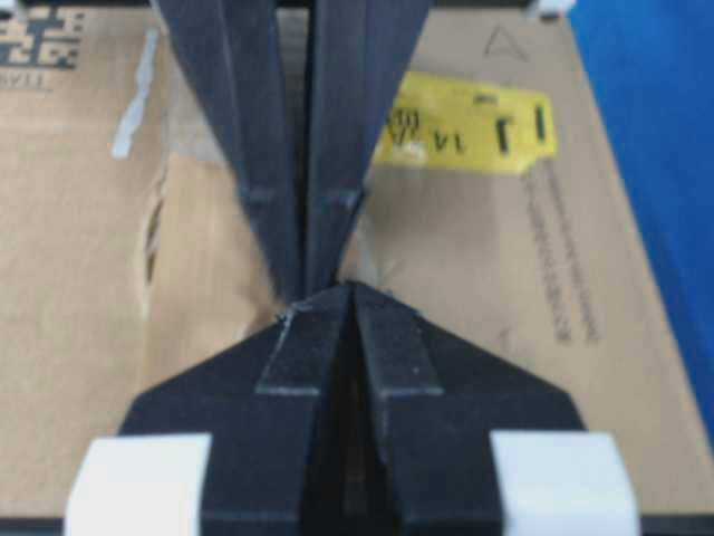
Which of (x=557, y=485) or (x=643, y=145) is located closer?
(x=557, y=485)

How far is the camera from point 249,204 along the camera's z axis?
0.481 ft

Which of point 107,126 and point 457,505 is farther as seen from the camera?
point 107,126

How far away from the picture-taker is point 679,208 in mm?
352

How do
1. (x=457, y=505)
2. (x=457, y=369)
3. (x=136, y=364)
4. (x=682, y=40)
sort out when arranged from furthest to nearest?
(x=682, y=40) → (x=136, y=364) → (x=457, y=369) → (x=457, y=505)

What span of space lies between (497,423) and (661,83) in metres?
0.363

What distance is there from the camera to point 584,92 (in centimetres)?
22.9

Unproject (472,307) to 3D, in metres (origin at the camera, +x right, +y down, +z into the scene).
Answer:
(0.030, 0.008, 0.181)

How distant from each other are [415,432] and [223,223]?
4.07 inches

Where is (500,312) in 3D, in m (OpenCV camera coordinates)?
(0.037, 0.009, 0.182)

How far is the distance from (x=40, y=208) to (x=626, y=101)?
1.024 ft

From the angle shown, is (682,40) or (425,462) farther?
(682,40)

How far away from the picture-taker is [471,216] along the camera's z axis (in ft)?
0.640

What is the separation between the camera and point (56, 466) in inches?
5.93

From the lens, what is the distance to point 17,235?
17.5cm

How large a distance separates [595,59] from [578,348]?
0.267 m

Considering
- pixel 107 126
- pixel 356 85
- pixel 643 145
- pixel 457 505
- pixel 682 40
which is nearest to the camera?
pixel 457 505

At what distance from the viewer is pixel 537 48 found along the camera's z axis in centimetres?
23.4

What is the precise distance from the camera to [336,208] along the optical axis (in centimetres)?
14.7

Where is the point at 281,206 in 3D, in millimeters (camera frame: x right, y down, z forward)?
(-14, -15, 148)

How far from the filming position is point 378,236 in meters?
0.186

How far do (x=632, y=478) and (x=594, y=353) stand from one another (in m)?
0.031

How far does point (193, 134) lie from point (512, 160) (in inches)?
3.52
